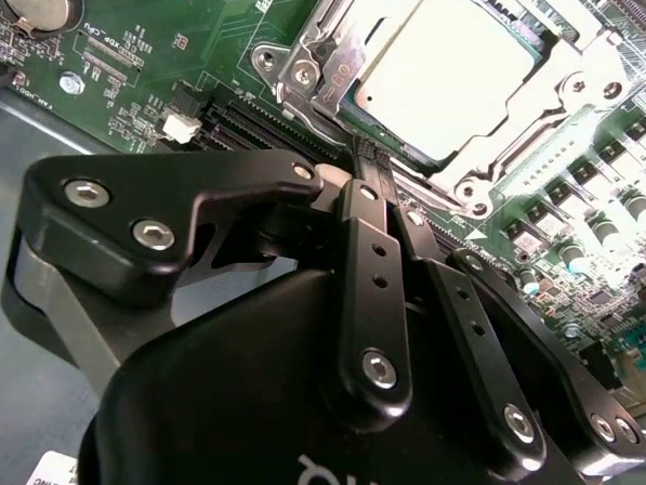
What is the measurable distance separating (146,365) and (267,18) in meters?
0.112

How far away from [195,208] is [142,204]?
1.0 centimetres

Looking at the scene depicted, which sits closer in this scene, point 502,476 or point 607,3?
point 502,476

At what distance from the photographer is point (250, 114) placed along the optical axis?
147 millimetres

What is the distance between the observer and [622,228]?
16.5 centimetres

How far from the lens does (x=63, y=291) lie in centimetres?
7.1

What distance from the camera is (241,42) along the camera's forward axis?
0.137m

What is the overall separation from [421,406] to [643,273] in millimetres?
154

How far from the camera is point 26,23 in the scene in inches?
5.31

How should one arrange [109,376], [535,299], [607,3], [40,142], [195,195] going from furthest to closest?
[535,299] → [40,142] → [607,3] → [195,195] → [109,376]

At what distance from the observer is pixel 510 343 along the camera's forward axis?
109mm

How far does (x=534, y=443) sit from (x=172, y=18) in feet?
0.485

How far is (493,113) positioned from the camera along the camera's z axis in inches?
5.36

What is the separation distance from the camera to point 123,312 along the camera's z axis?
0.071 m

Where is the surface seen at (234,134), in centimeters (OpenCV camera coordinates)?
(-3.1, -3.8, 15.3)

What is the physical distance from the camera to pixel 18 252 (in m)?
0.076

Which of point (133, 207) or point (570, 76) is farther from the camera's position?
point (570, 76)

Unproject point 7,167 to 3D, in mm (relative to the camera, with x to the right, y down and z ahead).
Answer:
(-101, -24, 138)

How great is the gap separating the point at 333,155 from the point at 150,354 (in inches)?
4.38

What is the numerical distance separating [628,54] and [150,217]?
143mm

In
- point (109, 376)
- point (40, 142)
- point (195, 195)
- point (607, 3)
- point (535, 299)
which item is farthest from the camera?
point (535, 299)

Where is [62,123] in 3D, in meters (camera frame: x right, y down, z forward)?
(-0.097, -0.044, 0.160)

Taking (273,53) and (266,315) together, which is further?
(273,53)
